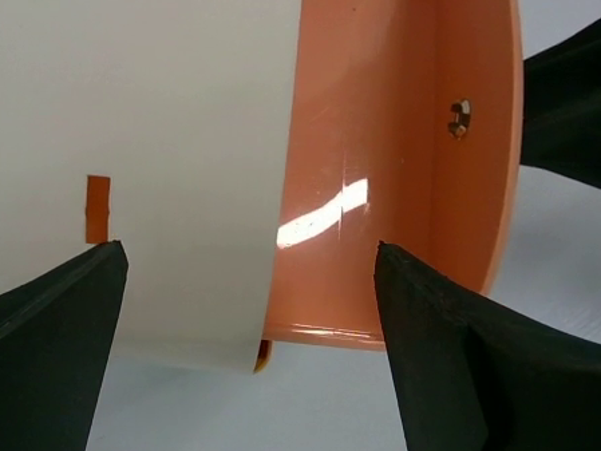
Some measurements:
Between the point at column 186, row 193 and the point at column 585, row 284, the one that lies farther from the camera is the point at column 585, row 284.
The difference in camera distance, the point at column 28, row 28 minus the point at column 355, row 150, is -8.6 cm.
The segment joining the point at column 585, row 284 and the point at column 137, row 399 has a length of 36.3 cm.
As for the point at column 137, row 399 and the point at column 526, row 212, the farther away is the point at column 526, row 212.
